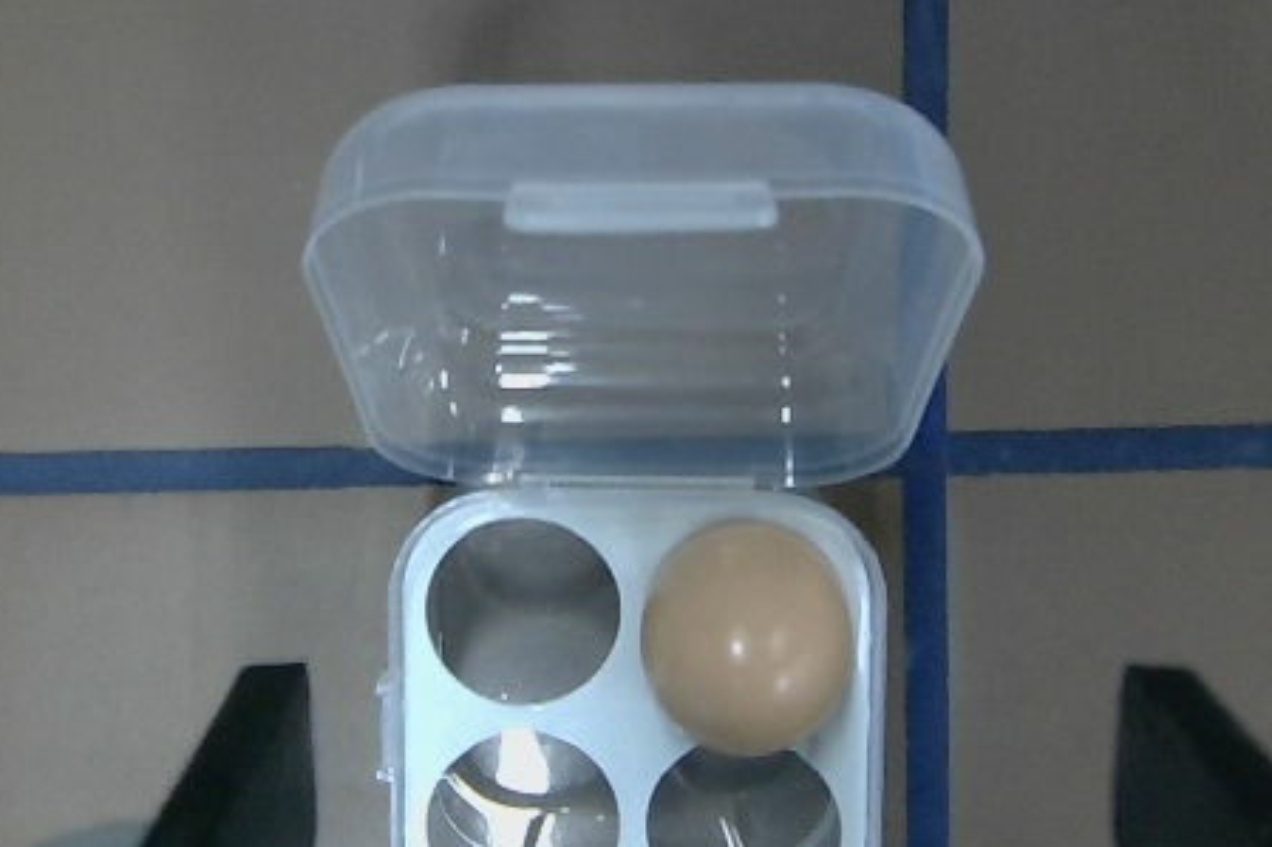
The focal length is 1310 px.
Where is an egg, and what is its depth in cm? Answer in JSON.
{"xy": [740, 635], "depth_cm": 24.5}
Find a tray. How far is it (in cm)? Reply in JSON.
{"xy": [638, 720], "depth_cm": 27.4}
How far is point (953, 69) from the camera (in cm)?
29.2
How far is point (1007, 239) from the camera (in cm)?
29.5
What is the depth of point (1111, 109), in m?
0.291
